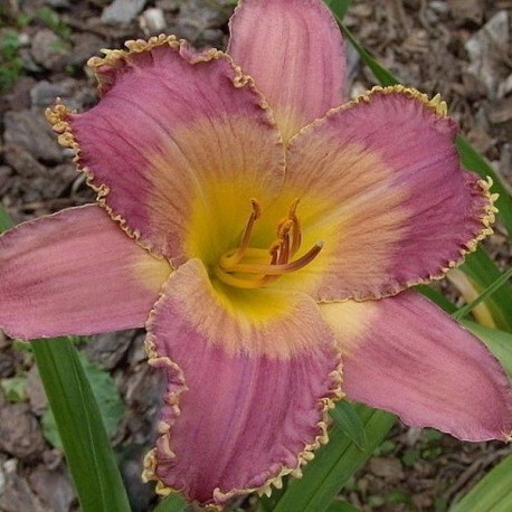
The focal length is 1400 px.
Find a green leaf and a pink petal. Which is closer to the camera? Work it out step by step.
Green leaf: at (102, 399), depth ≈ 53.4 cm
Pink petal: at (235, 389), depth ≈ 34.6 cm
Depths: 34.6 < 53.4
Closer to the camera: pink petal
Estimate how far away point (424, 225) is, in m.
0.38
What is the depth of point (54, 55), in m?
0.62
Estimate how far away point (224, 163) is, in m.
0.38
